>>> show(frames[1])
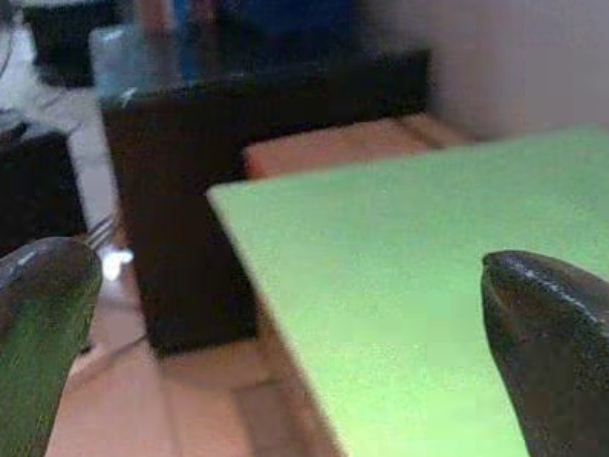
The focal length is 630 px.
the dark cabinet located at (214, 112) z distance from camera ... 89.4 cm.
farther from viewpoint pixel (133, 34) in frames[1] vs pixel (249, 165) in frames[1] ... Pixel (133, 34) in frames[1].
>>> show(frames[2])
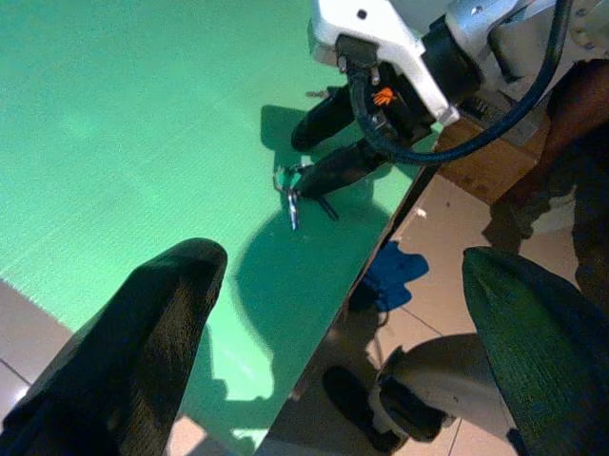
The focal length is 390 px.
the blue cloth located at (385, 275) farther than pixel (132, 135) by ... 60.3 cm.
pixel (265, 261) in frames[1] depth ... 49.3 cm.
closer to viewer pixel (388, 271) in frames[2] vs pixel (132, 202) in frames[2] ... Pixel (132, 202) in frames[2].
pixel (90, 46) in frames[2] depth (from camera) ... 30.5 cm.
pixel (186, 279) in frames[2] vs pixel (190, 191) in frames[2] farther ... Pixel (190, 191) in frames[2].
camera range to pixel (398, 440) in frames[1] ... 34.8 cm.
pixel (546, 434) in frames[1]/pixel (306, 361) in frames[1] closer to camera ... Pixel (546, 434) in frames[1].
